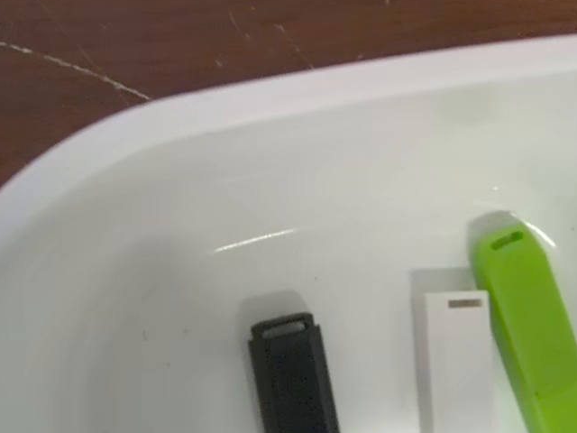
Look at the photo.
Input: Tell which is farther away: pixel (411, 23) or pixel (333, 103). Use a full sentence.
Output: Of the two, pixel (411, 23) and pixel (333, 103), the farther is pixel (411, 23).
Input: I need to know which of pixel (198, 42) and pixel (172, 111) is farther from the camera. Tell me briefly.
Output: For pixel (198, 42) versus pixel (172, 111), the deeper object is pixel (198, 42).
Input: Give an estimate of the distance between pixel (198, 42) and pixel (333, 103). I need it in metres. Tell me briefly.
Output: The distance separating pixel (198, 42) and pixel (333, 103) is roughly 0.077 meters.
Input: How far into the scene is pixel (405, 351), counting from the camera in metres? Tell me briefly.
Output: Pixel (405, 351) appears at a camera distance of 0.153 meters.
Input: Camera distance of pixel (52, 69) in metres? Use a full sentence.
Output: Seen from the camera, pixel (52, 69) lies at a depth of 0.146 meters.
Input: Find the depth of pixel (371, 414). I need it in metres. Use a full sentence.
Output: The distance between the camera and pixel (371, 414) comes out to 0.151 meters.
